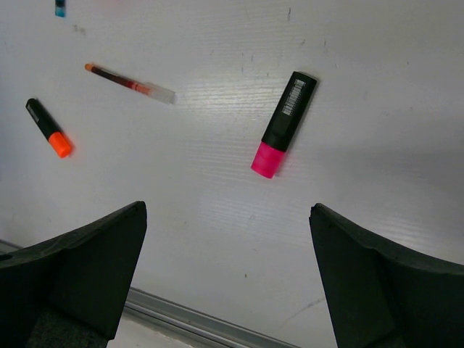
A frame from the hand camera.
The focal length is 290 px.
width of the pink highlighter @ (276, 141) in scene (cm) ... 2.5
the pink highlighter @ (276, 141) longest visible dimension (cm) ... 10.5
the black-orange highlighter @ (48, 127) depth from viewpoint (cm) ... 43.0
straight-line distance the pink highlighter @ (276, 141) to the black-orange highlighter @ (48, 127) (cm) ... 36.2
